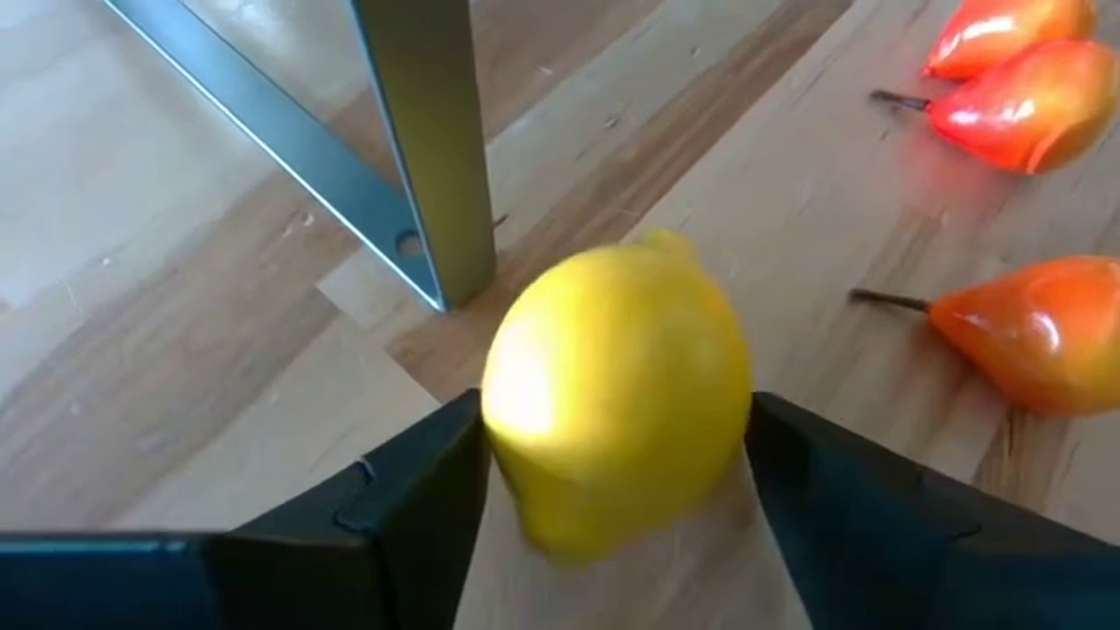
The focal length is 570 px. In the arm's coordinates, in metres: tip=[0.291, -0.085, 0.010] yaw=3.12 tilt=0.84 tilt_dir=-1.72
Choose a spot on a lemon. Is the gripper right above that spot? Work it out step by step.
Lemon: at (616, 394)
Going straight down, the gripper lands at: (616, 418)
Gap right in the picture ≈ -0.007 m
Gap up in the picture ≈ -0.007 m (measured parallel to the ground, though from here the point appears above the landing spot)
Picture right, in the arm's axes = (cos(yaw), sin(yaw)) = (cos(3.12), sin(3.12)) = (-1.000, 0.022)
Picture up, in the arm's axes = (-sin(yaw), cos(yaw)) = (-0.022, -1.000)
Move = gap right * picture right + gap up * picture up = -0.007 * (-1.000, 0.022) + (-0.007) * (-0.022, -1.000) = (0.007, 0.007) m
New position = tip + move = (0.291, -0.085) + (0.007, 0.007) = (0.298, -0.078) m
Length of the move = sqrt(0.007^2 + 0.007^2) = 0.010 m
Lined up (within 0.02 m)? 0.010 < 0.02, so yes
